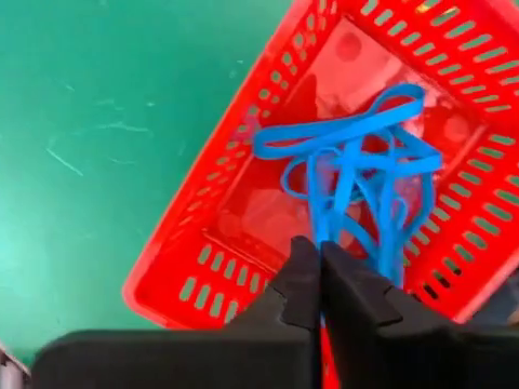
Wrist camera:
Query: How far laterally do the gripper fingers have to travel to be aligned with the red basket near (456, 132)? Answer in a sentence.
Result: My estimate is 7.0 centimeters to the right.
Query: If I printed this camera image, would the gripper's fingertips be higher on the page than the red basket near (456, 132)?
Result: No.
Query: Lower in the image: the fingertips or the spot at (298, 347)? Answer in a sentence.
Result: The spot at (298, 347) is lower in the image.
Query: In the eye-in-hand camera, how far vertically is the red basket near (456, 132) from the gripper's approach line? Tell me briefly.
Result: Just 2.6 centimeters up.
